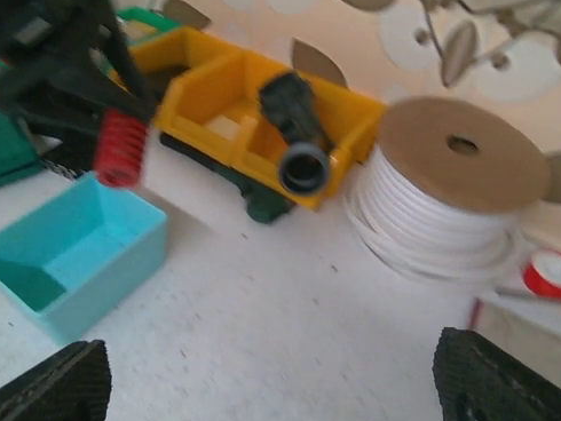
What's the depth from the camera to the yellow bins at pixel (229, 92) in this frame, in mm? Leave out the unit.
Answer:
659
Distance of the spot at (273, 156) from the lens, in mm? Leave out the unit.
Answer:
583
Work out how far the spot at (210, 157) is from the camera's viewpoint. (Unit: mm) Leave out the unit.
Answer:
570
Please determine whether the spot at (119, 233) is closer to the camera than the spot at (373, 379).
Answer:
No
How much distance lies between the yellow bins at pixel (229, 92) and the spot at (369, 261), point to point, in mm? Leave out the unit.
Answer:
335
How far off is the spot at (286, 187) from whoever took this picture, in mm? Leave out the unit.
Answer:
489
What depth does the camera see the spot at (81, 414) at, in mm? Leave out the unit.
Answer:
83
